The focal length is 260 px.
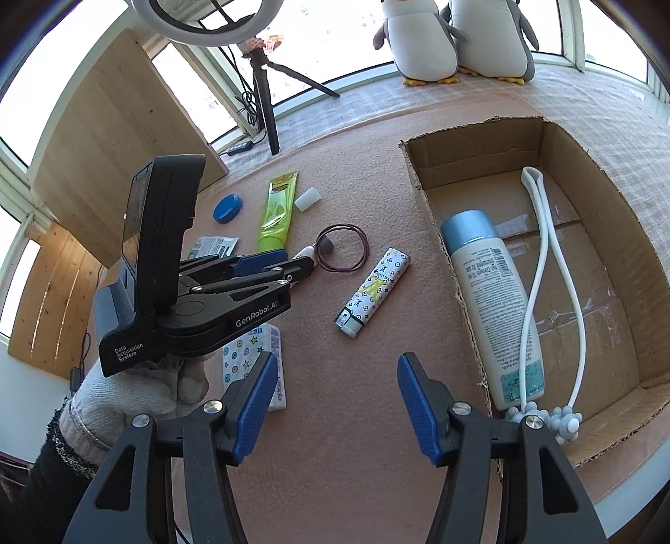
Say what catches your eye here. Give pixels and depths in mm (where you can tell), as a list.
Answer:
- wooden board [108, 125]
- white looped cord [539, 272]
- cardboard box [556, 146]
- blue cap [228, 209]: 342 mm

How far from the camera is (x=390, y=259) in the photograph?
0.211m

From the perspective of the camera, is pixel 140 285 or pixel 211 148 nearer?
pixel 140 285

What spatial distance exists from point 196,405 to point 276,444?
0.254ft

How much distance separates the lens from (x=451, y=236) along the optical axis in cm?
17.7

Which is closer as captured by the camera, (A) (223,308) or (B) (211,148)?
(A) (223,308)

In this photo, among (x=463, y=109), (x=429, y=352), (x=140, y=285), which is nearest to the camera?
(x=140, y=285)

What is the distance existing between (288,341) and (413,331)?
4.36 inches

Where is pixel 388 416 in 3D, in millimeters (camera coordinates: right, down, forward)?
(39, 93, 171)

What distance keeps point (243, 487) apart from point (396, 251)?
0.262 m

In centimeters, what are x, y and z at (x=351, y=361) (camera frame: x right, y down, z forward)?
(1.2, 5.7, 19.9)

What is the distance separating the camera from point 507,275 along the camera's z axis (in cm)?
14.5

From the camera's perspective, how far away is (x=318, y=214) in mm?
280

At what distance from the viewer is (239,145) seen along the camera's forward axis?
45.0 centimetres

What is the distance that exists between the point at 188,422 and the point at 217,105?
2.004 ft

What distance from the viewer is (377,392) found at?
18.2 centimetres

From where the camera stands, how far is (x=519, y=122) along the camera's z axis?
156mm

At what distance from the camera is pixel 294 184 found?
31.5 cm
